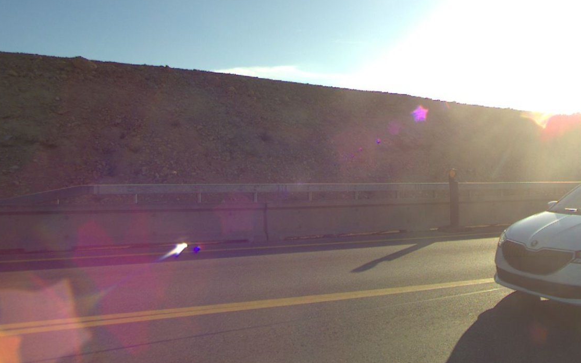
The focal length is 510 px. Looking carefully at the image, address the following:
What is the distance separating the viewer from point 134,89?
1820 centimetres

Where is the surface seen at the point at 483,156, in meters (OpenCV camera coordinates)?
(8.83, -1.10, 22.95)

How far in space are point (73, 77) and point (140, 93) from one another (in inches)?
88.5

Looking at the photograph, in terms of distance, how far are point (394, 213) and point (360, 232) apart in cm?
125

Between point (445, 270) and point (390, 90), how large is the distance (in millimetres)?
20345

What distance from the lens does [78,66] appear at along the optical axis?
18574mm

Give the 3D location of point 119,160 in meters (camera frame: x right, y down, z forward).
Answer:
(-4.82, -0.59, 14.88)

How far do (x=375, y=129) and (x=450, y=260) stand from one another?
13.9 metres

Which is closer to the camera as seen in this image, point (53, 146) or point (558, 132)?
point (53, 146)

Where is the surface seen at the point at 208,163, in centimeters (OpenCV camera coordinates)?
(-250, -54, 1594)

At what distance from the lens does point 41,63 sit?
18291mm

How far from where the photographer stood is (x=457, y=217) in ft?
43.3

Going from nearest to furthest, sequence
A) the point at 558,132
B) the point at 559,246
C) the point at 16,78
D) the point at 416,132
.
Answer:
1. the point at 559,246
2. the point at 16,78
3. the point at 416,132
4. the point at 558,132

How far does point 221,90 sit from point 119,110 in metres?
4.57

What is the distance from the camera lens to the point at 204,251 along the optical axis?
8916 millimetres

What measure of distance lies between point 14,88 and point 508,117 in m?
24.5

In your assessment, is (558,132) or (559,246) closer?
(559,246)

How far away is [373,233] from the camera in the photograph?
11.5 metres

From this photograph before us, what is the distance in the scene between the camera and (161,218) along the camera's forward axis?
33.0 ft

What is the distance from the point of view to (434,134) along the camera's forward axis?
2342 cm

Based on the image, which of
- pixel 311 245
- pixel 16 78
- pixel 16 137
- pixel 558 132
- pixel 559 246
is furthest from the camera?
pixel 558 132

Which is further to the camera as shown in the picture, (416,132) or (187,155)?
(416,132)

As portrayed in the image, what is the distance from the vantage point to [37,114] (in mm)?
15577
